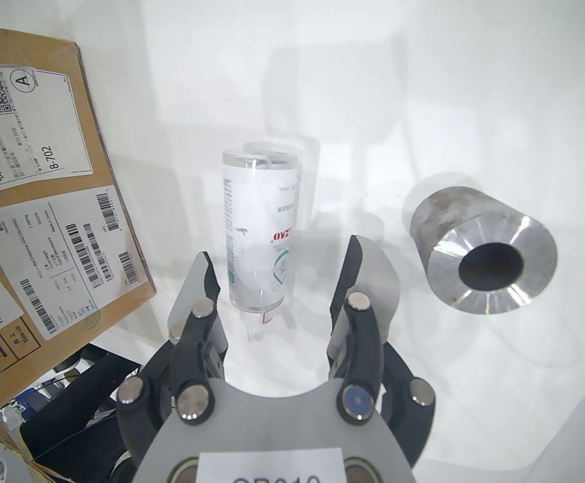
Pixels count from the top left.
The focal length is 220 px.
The spot at (x=470, y=395) and the table at (x=456, y=92) are 20cm apart.
The distance of the spot at (x=497, y=231) from the spot at (x=277, y=203) is about 9cm.
Judging by eye, the table at (x=456, y=92) is 9cm from the camera.
The straight-line distance between the spot at (x=500, y=112) and the spot at (x=372, y=13) is 7cm.
The distance from the camera to the spot at (x=518, y=305) comes out to 7cm.
The distance from the camera to the spot at (x=307, y=166) comes out to 13cm.
Comparing how far the spot at (x=470, y=395) and the spot at (x=500, y=112) are from the camera, the nearer is the spot at (x=500, y=112).
Judging by eye, the spot at (x=497, y=231) is 7cm from the camera.
